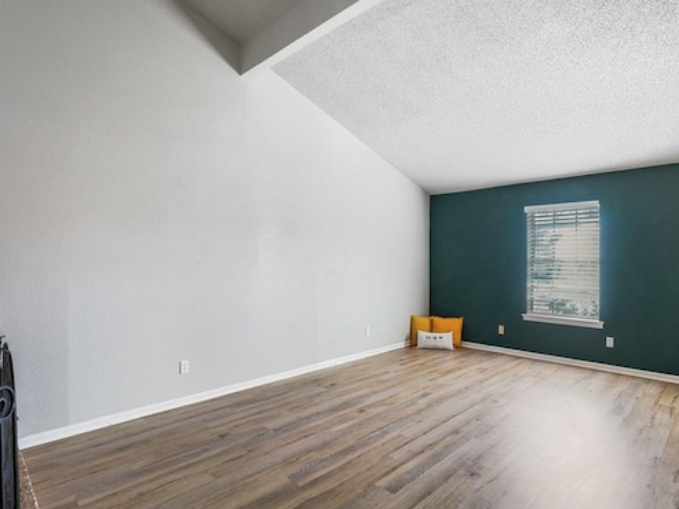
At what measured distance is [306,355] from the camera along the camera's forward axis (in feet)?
15.1

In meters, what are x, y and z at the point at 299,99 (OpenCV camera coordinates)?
(-0.43, -1.74, 4.57)

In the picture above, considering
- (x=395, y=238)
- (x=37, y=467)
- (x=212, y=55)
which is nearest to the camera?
(x=37, y=467)

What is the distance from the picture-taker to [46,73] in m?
3.07

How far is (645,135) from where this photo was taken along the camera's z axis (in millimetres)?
3702

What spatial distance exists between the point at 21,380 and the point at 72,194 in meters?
1.35

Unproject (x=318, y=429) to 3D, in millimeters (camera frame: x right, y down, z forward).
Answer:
(-147, 1346, 3005)

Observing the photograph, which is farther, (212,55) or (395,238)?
(395,238)

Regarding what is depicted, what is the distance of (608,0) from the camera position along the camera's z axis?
248 centimetres

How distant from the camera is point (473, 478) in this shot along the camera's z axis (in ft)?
7.37

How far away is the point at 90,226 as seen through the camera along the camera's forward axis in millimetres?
3212

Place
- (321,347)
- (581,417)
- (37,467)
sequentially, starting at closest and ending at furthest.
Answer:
(37,467), (581,417), (321,347)

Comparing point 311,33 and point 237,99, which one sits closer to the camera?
point 311,33

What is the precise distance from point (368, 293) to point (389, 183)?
164 cm

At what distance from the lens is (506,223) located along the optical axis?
547 centimetres

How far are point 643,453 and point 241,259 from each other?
3.65 meters

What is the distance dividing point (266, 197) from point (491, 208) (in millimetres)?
3308

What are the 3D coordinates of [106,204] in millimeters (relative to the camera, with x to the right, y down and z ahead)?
(-1811, -388, 3295)

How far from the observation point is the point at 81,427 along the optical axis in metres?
3.10

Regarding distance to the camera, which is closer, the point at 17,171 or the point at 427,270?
the point at 17,171

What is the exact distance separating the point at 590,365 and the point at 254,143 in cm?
470

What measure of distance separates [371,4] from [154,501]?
137 inches

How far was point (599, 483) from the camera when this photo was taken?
2.13m
